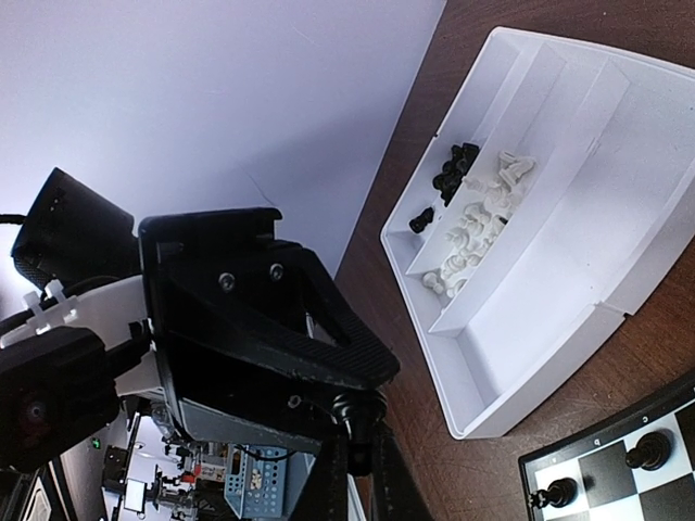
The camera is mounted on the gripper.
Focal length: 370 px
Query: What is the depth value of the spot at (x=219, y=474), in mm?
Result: Roughly 808 millimeters.
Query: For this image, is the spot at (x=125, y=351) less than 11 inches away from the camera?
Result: yep
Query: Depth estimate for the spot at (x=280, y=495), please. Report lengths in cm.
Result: 59.5 centimeters.
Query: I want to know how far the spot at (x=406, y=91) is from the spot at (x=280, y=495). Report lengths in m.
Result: Around 0.801 meters.
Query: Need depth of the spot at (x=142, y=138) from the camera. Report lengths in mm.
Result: Around 561 millimeters.
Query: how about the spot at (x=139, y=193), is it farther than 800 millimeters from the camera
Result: nope
